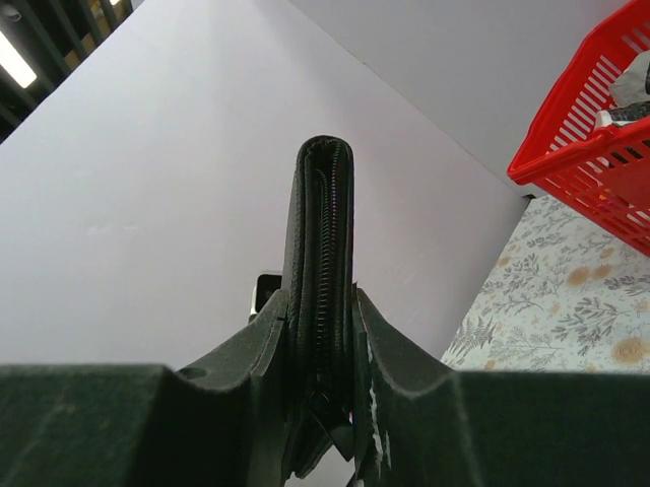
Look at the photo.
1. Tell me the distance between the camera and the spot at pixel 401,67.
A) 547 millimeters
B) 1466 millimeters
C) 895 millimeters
C
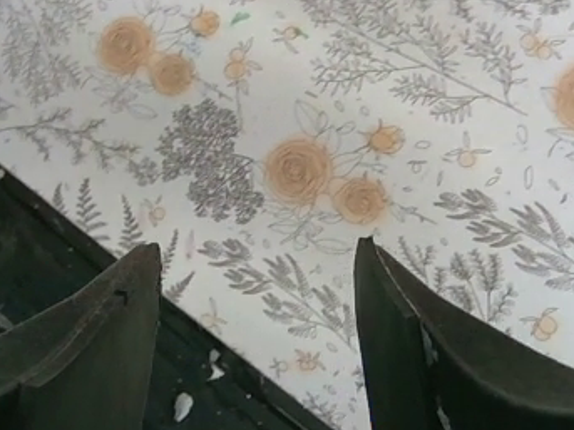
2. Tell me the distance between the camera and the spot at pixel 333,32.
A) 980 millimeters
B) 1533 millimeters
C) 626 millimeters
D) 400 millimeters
D
